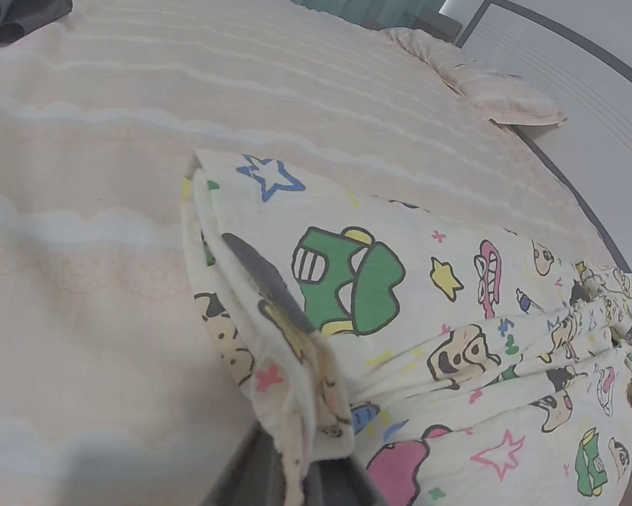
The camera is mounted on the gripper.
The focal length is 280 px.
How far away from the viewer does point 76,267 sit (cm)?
The z-distance from the camera to point 76,267 is 7.4 cm.
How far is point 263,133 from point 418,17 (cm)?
distance from point 263,133 to point 418,17 is roughly 169.3 cm
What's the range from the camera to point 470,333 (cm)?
Point 470,333 lies at roughly 11.8 cm from the camera.
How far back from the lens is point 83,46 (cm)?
In this image, the depth of point 83,46 is roughly 15.4 cm.
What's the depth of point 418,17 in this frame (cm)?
From the lens, point 418,17 is about 120.8 cm away.
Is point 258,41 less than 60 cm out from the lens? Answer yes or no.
Yes.
